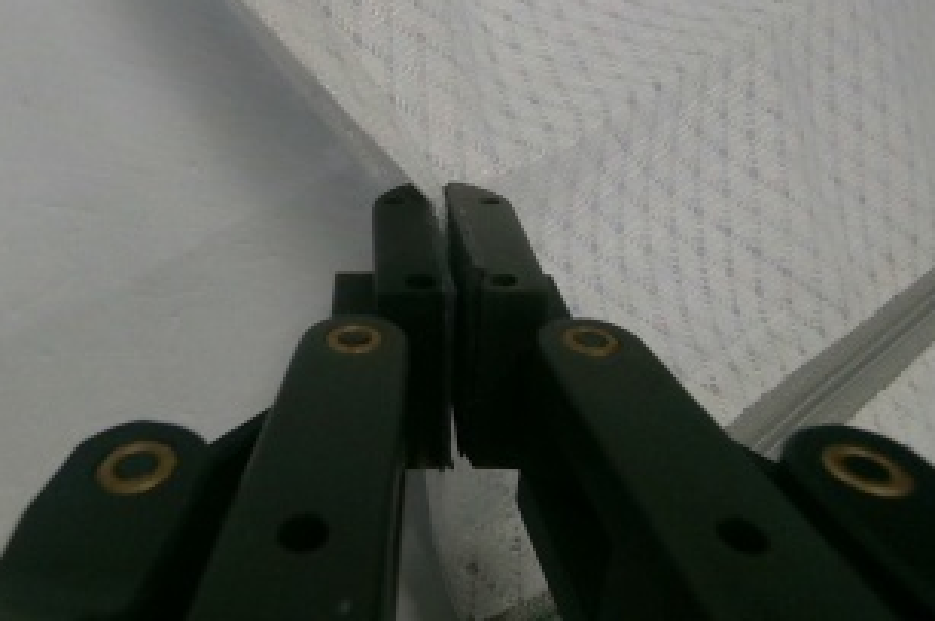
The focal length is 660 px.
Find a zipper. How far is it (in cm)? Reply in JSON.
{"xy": [887, 333], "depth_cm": 13.1}
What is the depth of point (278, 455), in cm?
5.8
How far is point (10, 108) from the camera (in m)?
0.113
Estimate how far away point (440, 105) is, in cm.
12.2
